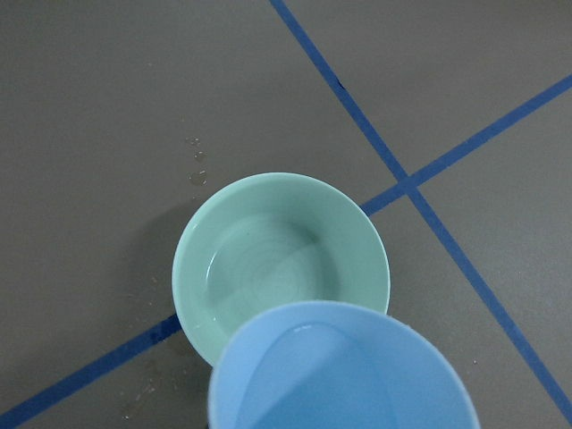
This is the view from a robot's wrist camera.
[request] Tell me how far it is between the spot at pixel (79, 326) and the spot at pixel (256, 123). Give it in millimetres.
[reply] 175 millimetres
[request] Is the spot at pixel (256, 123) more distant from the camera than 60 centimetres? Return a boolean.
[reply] False
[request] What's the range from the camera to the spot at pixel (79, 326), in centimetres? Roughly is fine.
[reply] 24 centimetres
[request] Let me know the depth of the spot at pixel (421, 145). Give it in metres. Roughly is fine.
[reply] 0.32 metres
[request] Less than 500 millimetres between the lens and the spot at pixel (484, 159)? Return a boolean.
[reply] True
